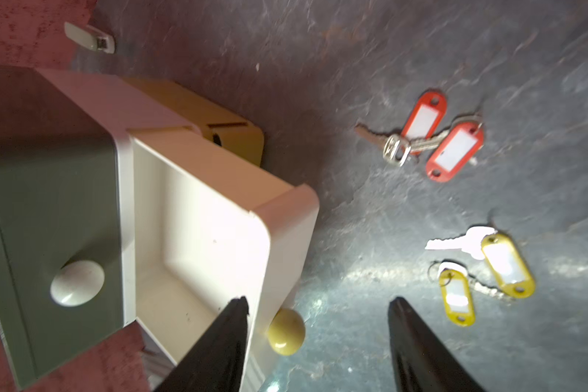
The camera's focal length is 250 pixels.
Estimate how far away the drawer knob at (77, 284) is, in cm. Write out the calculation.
Physical size ≈ 3.0 cm
Opposite edges: (70, 263), (84, 303)
Size in pixels = √((84 − 70)² + (303 − 263)²) = 42 px
Depth = focal length × physical size / size in pixels = 250 × 3.0 / 42 = 17.9 cm
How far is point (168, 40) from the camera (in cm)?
36.7
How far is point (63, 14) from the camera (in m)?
0.499
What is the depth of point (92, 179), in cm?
18.1
